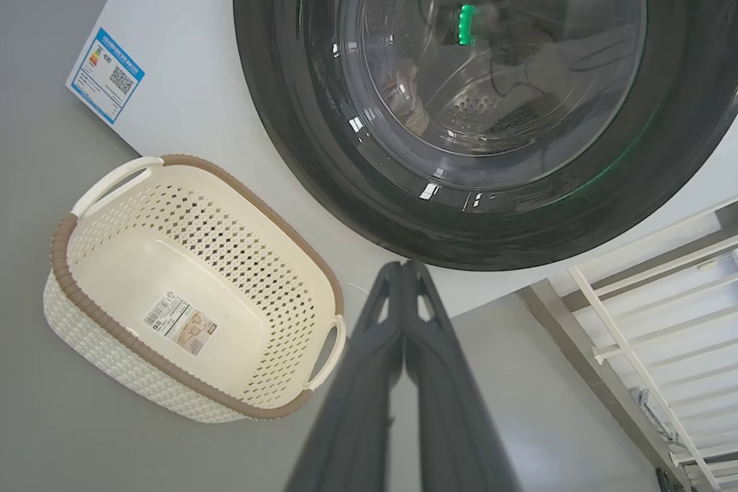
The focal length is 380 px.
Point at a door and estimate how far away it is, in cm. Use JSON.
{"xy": [691, 131], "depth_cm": 32.6}
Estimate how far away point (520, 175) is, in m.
0.407
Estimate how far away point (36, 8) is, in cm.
48.4
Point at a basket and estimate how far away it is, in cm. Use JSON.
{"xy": [191, 289], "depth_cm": 47.4}
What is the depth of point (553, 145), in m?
0.389
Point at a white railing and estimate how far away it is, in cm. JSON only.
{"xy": [691, 323], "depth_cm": 149.9}
